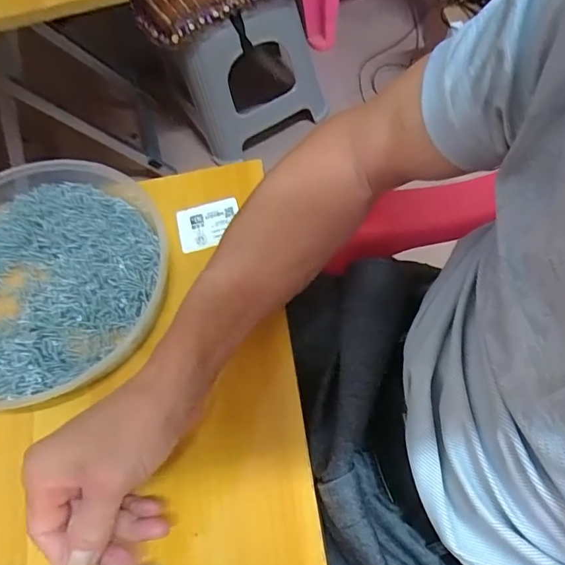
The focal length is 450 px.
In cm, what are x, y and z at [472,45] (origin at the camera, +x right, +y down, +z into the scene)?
(11.6, -13.9, 27.9)

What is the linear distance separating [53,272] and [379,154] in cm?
30.7

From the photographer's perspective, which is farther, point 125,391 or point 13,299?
point 13,299

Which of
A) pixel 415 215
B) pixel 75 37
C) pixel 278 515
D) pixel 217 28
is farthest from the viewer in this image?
pixel 75 37

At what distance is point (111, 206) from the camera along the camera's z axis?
46.9cm

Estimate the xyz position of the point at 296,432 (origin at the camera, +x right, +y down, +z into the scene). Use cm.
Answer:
(1.4, 12.3, 35.5)

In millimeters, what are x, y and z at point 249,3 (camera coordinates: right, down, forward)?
(-44, -495, 932)

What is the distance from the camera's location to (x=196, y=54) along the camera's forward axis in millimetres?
948

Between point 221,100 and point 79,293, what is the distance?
2.431 ft

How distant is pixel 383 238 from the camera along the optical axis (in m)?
0.440

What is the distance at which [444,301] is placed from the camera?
33.6 centimetres

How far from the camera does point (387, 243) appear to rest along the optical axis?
0.444 metres

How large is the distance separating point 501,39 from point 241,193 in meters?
0.312

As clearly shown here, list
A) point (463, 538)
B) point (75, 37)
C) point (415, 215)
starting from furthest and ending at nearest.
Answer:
1. point (75, 37)
2. point (415, 215)
3. point (463, 538)

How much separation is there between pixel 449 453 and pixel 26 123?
3.200ft

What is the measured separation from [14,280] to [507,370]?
1.416 ft

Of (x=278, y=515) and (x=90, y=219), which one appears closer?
(x=278, y=515)

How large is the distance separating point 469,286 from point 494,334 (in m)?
0.061

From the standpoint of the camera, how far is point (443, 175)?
0.345 metres

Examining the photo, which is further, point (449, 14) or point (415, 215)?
point (449, 14)

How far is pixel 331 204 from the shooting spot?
36.3cm

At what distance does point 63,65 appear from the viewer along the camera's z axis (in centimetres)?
110.8

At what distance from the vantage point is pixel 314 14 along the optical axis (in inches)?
46.90
